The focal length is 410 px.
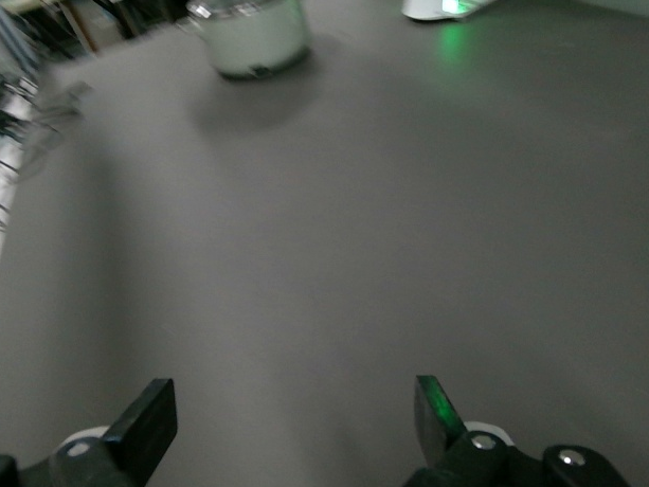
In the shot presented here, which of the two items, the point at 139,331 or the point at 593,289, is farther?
the point at 139,331

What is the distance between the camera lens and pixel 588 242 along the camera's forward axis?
1.423 feet

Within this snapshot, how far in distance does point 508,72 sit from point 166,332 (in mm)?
682

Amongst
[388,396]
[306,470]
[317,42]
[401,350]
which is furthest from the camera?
[317,42]

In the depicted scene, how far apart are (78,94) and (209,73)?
397 millimetres

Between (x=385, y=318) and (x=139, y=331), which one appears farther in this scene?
(x=139, y=331)

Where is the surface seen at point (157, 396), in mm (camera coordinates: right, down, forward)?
(-55, 51, 134)

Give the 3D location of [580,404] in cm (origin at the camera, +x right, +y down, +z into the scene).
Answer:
(20.7, 13.1, 32.9)

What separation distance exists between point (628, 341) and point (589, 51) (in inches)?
22.33

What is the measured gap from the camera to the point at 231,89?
910mm

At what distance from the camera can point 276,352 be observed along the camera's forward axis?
424 millimetres

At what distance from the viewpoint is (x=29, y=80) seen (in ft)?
4.02

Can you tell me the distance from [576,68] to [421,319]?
545 mm

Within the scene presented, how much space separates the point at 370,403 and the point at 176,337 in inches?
9.25

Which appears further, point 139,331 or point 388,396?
point 139,331

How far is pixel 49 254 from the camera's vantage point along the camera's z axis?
2.059 ft

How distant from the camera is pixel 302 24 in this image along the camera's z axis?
2.984 ft

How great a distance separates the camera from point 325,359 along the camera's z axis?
406 millimetres

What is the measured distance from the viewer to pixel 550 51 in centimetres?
72.8

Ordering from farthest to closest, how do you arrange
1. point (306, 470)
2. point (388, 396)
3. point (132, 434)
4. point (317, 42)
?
point (317, 42)
point (388, 396)
point (306, 470)
point (132, 434)

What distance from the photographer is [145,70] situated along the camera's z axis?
3.698 ft

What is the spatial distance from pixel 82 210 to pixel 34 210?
114 mm

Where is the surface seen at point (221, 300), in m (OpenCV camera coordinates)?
(-0.123, 0.068, 0.489)
